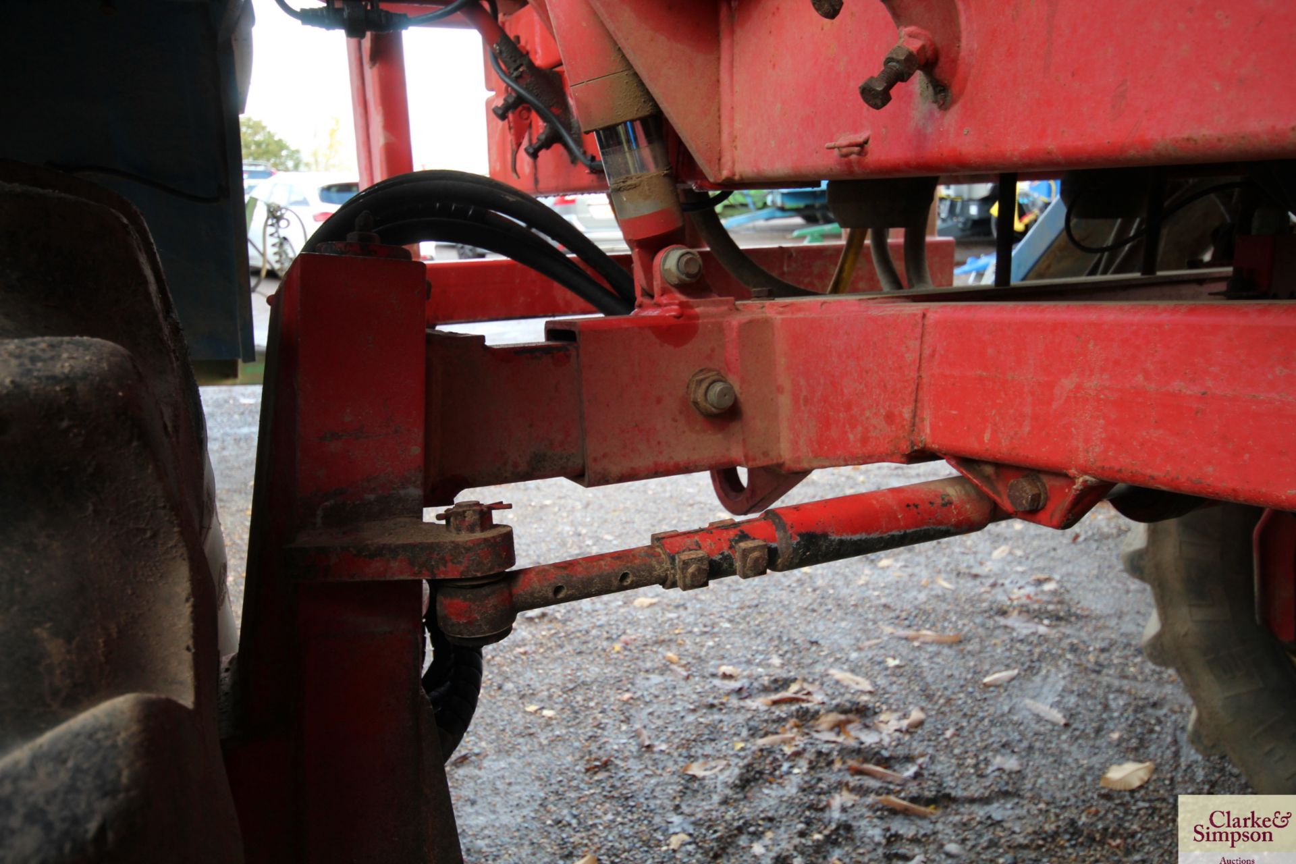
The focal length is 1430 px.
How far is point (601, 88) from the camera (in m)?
1.833
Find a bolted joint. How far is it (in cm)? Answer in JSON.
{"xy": [898, 66], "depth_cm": 151.5}
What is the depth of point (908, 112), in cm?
160.5
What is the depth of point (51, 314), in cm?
133.7
